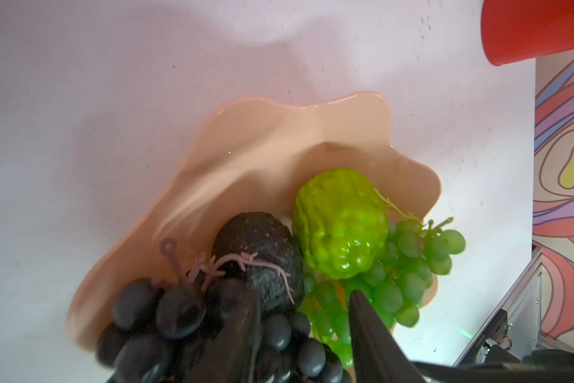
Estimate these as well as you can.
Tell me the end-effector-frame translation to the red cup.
Right by 0.290 meters, up by 0.122 meters, forward by 0.243 meters
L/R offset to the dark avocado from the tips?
Left by 0.025 meters
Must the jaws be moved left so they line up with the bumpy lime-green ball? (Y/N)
N
